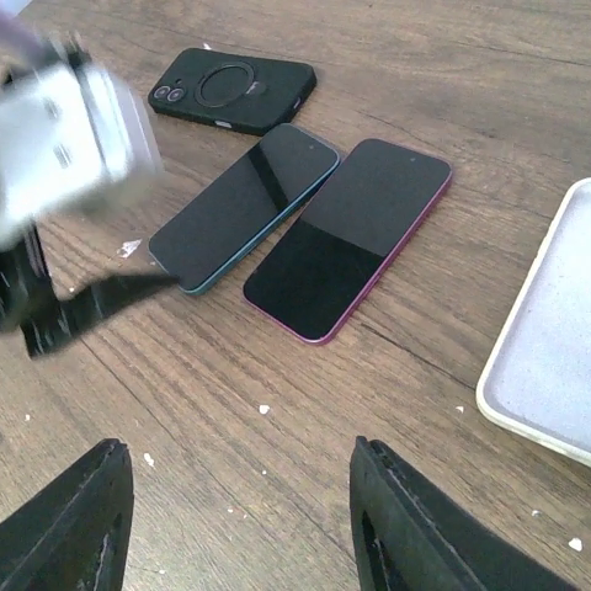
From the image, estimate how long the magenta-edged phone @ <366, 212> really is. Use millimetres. roughly 145 millimetres
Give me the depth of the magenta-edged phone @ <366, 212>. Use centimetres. roughly 30.9 centimetres
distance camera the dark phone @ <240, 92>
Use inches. roughly 16.0 inches
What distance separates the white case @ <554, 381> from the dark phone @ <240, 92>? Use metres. roughly 0.314 metres
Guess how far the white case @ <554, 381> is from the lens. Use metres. roughly 0.232 metres
